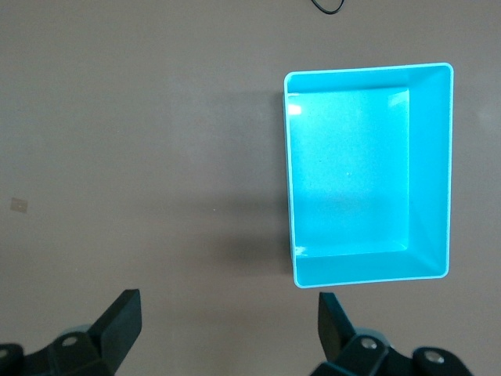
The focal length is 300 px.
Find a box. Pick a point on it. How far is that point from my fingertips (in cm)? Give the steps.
Where the fingertips would meet: pixel (232, 299), depth ≈ 16.4 cm
Box: pixel (430, 173), depth ≈ 49.8 cm
Forward = object depth - fingertip depth = 49.8 - 16.4 = 33.4 cm
Right of the fingertips ≈ 30.6 cm
Down from the fingertips ≈ -8.6 cm
Distance = sqrt(forward^2 + right^2 + down^2) = sqrt(33.4^2 + 30.6^2 + (-8.6)^2) = 46.1 cm
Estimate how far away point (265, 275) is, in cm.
56.8
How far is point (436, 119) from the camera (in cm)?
47.3
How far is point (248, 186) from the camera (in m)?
0.545
